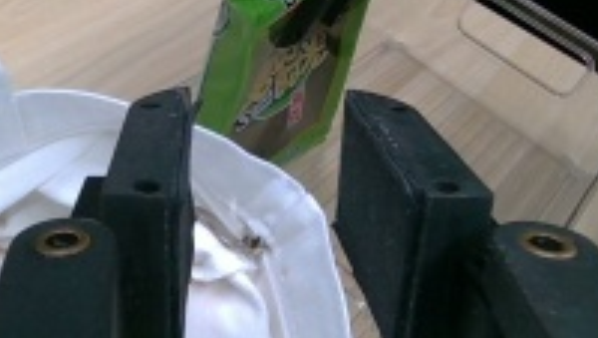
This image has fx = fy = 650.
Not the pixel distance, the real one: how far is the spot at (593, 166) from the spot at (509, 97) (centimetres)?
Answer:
Roughly 7.0 cm
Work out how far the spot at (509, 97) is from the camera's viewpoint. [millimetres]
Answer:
Roughly 474 mm
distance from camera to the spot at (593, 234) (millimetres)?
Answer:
Roughly 406 mm
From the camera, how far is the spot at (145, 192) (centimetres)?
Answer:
Roughly 8.1 cm
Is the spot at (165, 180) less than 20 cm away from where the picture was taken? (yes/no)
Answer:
Yes
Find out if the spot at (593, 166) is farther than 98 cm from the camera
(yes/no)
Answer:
No
